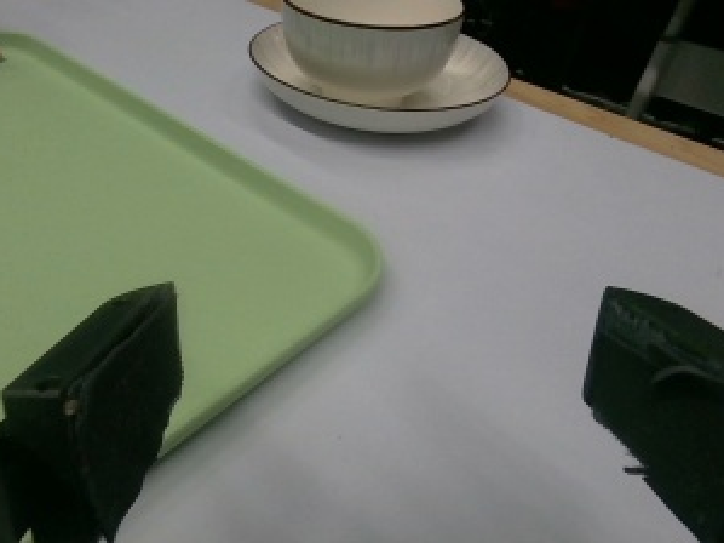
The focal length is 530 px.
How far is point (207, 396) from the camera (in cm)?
18.6
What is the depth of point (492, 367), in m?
0.207
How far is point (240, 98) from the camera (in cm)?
37.2
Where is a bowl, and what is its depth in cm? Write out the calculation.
Pixel: (369, 47)
Opposite edges: (289, 52), (451, 52)
Span in the image = 451 − 289 = 162 px
Real span ≈ 9.7 cm
Depth = focal length × real span / span in the image = 530 × 9.7 / 162 = 31.7 cm
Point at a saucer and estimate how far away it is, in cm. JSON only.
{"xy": [475, 56], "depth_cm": 36.9}
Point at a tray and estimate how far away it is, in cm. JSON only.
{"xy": [23, 195], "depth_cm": 26.7}
